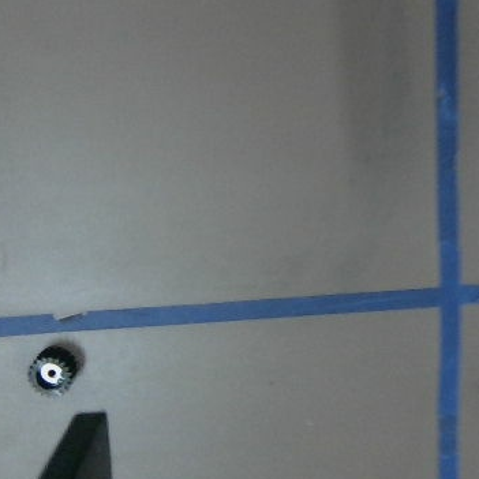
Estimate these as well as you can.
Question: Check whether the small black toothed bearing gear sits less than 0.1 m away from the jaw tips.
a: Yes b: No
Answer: b

